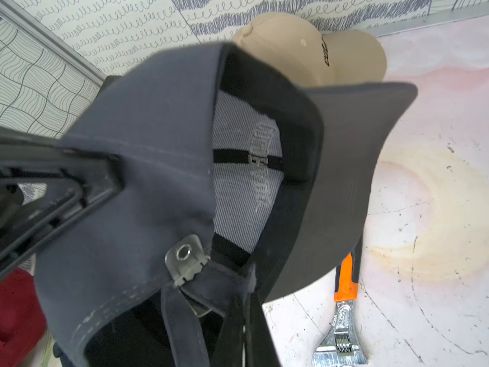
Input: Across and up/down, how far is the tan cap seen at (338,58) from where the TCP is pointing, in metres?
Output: The offset is 0.159 meters to the right and 0.066 meters up.
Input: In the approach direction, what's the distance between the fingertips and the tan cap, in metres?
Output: Around 0.375 meters forward.
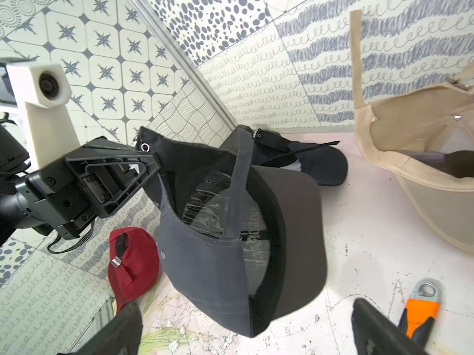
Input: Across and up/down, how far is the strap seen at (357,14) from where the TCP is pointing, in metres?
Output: The offset is 0.169 meters to the right and 0.163 meters up.
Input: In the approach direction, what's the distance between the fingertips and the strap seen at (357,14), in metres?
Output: Around 0.342 meters forward.
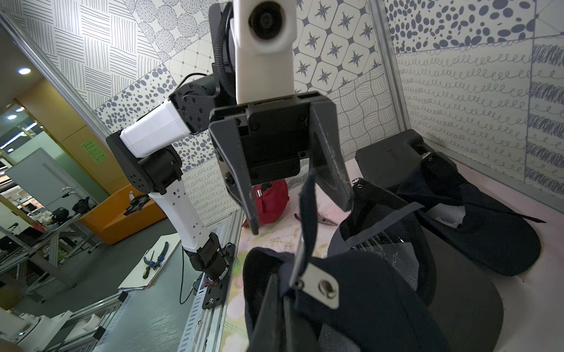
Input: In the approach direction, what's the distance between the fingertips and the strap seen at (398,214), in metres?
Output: Around 0.187 meters forward.
